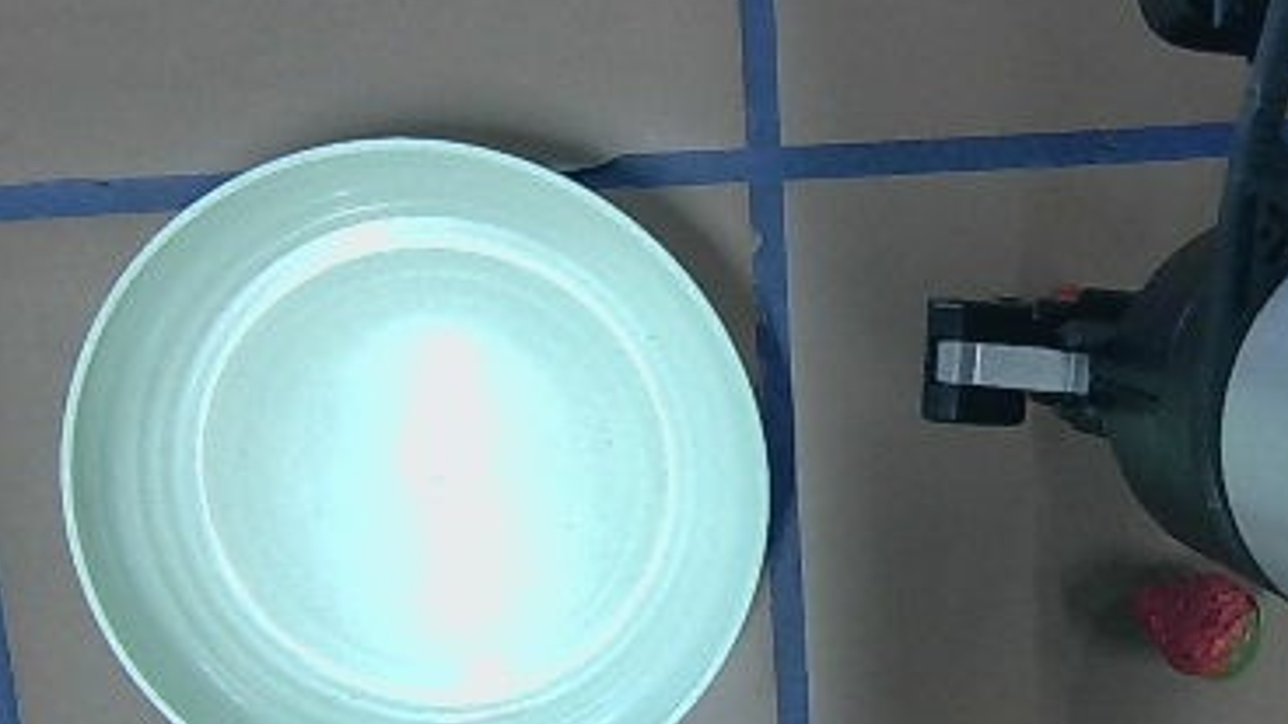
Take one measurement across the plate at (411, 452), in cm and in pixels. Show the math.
True size ≈ 19.6 cm
Opposite edges: (64, 477), (764, 477)
Size in the image = 764 - 64 = 700 px
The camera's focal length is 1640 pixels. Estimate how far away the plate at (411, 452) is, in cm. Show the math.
Distance from the camera = focal length · true size / size in the image = 1640 · 19.6 / 700 = 45.9 cm
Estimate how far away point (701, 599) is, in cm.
47.9
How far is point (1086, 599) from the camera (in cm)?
49.9
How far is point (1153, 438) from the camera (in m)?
0.298
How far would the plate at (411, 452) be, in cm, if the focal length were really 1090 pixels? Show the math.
Distance from the camera = focal length · true size / size in the image = 1090 · 19.6 / 700 = 30.5 cm
